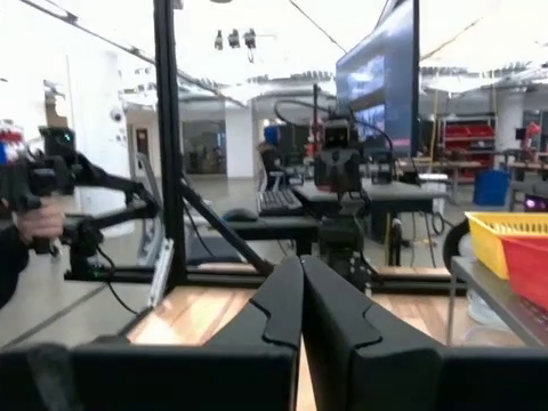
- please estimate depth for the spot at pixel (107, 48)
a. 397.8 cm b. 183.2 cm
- a
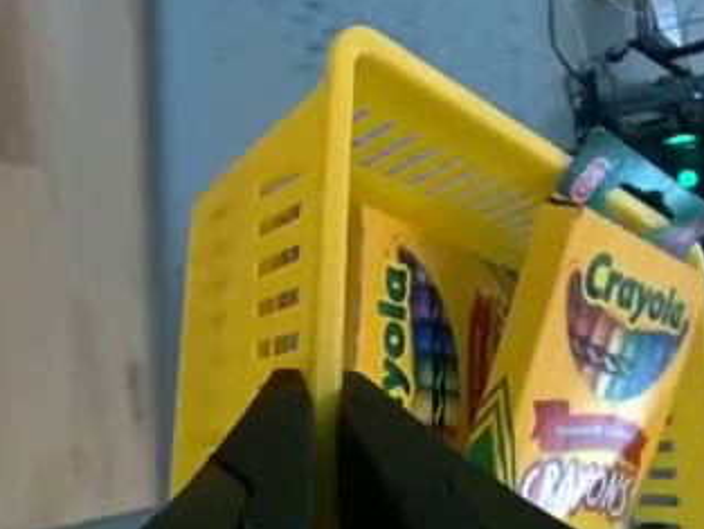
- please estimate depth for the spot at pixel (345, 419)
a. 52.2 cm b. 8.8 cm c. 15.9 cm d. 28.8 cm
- b
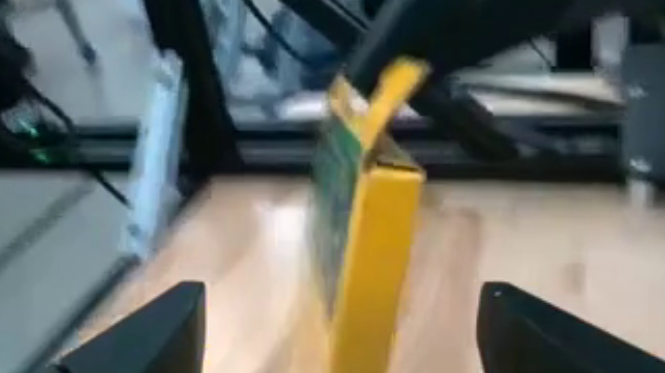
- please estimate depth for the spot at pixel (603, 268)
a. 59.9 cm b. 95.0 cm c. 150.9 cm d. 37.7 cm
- d
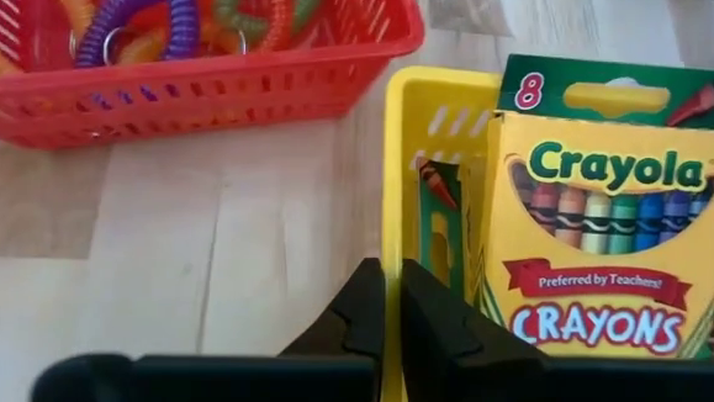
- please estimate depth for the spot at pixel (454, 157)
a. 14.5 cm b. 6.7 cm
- a
